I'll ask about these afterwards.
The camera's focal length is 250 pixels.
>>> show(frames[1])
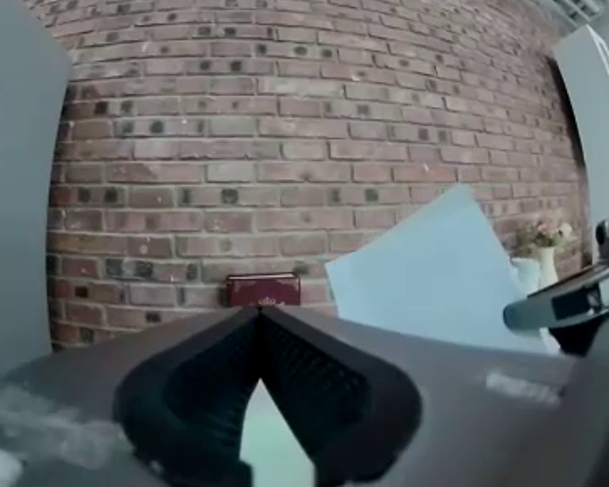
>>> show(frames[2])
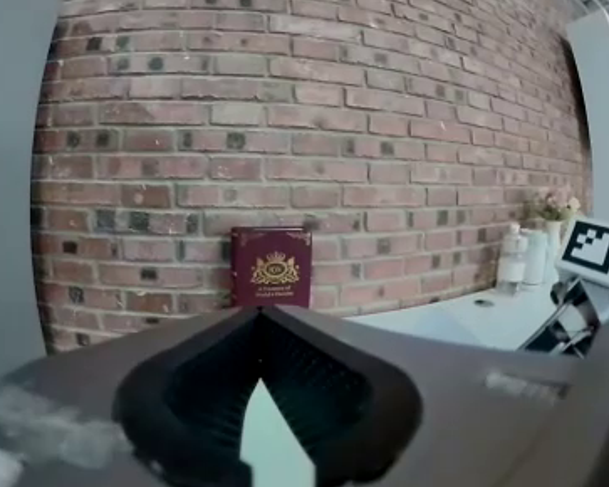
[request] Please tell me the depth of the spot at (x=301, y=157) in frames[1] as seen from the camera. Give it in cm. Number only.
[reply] 59.0
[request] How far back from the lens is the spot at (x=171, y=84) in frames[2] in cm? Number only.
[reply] 40.1
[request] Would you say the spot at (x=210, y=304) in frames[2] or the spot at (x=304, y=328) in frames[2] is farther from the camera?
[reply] spot at (x=210, y=304) in frames[2]
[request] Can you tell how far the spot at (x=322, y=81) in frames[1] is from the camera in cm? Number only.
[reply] 58.7
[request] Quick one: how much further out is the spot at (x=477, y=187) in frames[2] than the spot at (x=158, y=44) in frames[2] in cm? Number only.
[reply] 32.6
